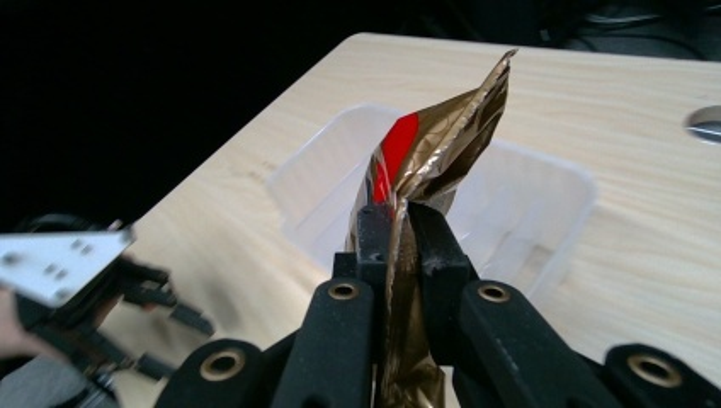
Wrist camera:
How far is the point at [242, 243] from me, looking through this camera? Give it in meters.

0.427

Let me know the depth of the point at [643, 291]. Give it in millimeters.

253

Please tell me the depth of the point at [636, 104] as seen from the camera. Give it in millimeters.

352

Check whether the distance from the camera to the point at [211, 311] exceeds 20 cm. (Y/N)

Y

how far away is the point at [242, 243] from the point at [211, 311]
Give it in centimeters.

8.2

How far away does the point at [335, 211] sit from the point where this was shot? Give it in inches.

15.5

